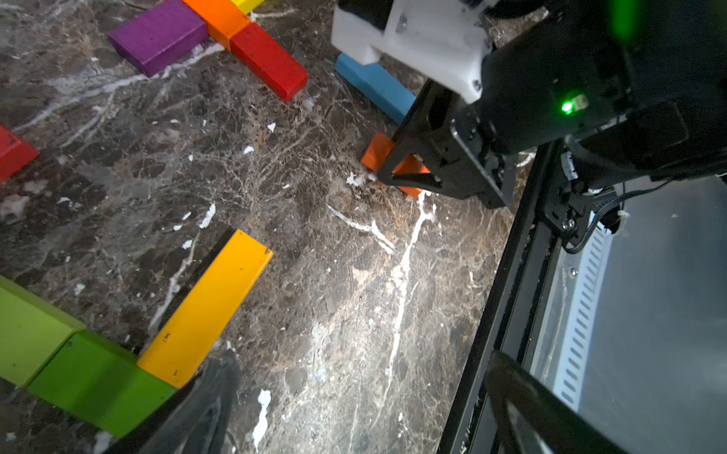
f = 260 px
| the red block at pixel column 253, row 46 width across | 1.3 inches |
| closer to camera (the purple bar at pixel column 163, row 33 vs the bright yellow block at pixel column 172, row 358) | the bright yellow block |
| required jaw opening for the bright yellow block at pixel column 172, row 358 | 1.2 inches |
